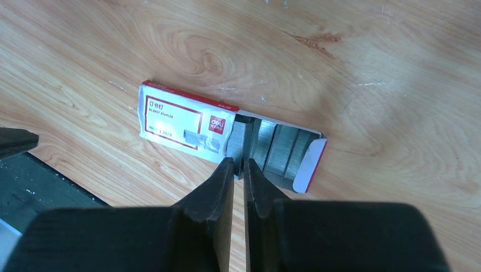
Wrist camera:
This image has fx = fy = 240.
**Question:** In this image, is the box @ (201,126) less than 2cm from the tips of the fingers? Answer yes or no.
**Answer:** No

